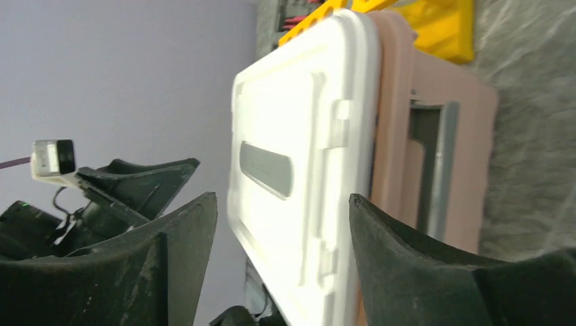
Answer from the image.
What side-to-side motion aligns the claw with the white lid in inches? Just about 0.5 inches to the right.
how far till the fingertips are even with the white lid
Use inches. Estimated 3.2 inches.
